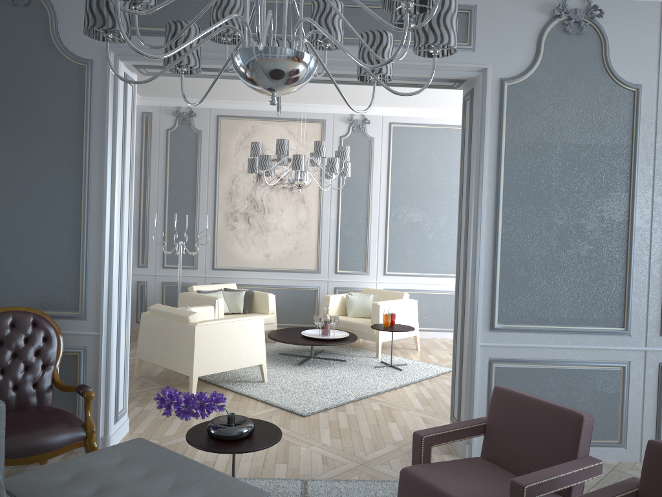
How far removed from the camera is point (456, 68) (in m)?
3.26

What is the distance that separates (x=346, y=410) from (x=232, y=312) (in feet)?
8.12

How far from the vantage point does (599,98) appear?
10.8ft

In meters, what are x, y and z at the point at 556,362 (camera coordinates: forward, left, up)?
(3.31, -1.30, -0.71)

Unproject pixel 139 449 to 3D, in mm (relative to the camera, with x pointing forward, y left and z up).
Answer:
(2346, 782, -862)

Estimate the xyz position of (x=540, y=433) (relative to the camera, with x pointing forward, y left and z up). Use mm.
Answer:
(2293, -839, -781)

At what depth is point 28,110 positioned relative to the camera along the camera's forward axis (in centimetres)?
317

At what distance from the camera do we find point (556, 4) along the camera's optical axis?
3.27 meters

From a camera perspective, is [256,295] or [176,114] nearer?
[256,295]

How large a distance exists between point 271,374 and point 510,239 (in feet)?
8.41

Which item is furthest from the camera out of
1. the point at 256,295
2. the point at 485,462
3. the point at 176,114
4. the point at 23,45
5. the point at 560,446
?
the point at 176,114

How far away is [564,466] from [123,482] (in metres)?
1.59

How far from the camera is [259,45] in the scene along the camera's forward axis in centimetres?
116

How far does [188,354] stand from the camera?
14.0 ft

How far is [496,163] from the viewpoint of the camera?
3273mm

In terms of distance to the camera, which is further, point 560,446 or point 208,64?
point 208,64

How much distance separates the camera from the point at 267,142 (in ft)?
22.4

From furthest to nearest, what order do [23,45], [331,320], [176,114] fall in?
1. [176,114]
2. [331,320]
3. [23,45]

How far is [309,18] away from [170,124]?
572 cm

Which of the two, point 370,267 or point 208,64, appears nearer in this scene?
point 208,64

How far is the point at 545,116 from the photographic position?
3.28m

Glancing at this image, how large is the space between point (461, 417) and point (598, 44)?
229 cm

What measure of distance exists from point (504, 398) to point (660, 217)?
5.38 feet
